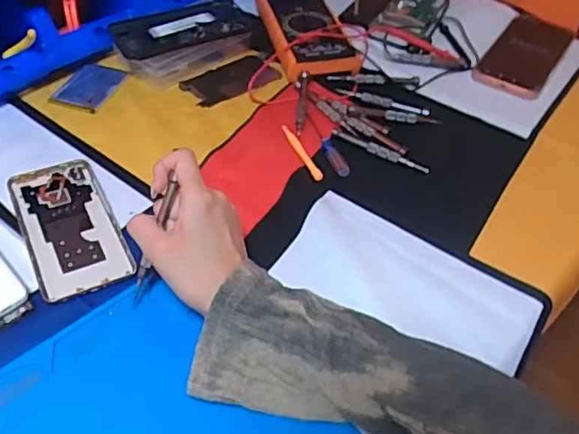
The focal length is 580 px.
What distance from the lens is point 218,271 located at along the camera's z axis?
0.397m

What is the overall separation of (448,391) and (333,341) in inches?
2.97

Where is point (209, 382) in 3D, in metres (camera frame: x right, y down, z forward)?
(-0.052, 0.108, 0.375)

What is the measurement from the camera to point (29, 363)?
40.0 centimetres

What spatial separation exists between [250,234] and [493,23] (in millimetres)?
472

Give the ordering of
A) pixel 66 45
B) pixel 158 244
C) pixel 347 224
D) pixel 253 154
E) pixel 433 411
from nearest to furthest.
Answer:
pixel 433 411, pixel 158 244, pixel 347 224, pixel 253 154, pixel 66 45

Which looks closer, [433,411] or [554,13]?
[433,411]

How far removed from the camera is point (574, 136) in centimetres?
62.5

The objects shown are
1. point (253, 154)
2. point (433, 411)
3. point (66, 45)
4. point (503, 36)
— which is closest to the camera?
point (433, 411)

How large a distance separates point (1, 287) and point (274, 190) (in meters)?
0.242

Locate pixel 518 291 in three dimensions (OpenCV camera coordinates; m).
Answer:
(0.181, 0.059, 0.465)

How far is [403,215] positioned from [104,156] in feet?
0.954

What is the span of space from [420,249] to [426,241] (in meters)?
0.013

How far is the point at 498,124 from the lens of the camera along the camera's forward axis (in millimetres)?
637

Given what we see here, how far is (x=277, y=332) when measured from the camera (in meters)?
0.383

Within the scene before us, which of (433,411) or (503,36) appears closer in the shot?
(433,411)

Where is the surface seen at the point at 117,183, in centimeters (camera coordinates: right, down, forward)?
(-16.0, -3.1, 53.1)

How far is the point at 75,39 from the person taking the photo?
632mm

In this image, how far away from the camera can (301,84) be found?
635 mm

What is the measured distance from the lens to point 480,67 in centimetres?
69.2

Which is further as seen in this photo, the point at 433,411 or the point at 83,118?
the point at 83,118

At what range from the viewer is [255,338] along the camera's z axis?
15.30 inches

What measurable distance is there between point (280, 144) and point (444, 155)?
0.166 meters
